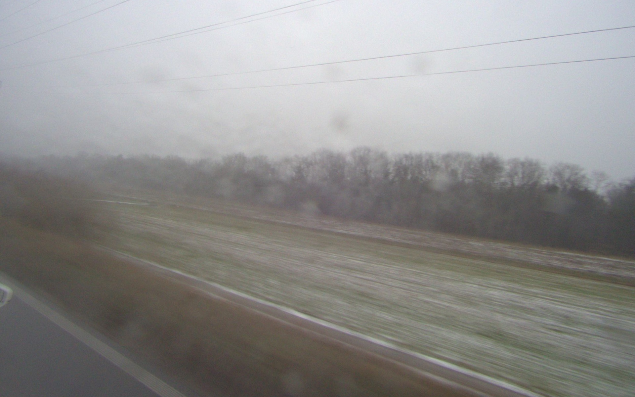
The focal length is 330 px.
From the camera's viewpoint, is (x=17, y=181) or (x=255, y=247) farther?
(x=255, y=247)

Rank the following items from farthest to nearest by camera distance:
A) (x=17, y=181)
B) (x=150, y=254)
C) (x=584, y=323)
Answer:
(x=150, y=254), (x=584, y=323), (x=17, y=181)

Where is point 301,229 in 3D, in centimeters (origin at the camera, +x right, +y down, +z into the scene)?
(-297, 364, 5651)

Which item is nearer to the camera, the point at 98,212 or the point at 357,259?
the point at 98,212

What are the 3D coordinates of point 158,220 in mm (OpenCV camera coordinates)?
(-20385, 1660, 41538)

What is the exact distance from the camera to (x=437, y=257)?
41138 mm

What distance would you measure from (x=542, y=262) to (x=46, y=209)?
55.9 meters

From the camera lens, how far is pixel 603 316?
67.8 ft

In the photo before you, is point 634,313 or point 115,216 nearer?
point 115,216

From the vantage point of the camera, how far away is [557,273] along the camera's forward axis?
39.1 meters

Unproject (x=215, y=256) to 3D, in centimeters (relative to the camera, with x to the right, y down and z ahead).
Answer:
(-775, 356, 2446)

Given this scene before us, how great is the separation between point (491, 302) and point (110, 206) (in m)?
21.8

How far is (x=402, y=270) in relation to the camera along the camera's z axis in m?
28.8

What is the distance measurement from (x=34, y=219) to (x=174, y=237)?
19541 mm

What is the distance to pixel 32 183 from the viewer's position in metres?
12.8

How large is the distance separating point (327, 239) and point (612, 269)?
43.2m

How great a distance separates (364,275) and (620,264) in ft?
200

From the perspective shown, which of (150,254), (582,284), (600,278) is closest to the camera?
(150,254)

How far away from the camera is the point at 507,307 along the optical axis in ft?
66.4

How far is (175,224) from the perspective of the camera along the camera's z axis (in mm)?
41720

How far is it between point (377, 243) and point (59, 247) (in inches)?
1762

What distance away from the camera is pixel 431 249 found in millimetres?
49537

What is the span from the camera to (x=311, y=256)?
3022 centimetres
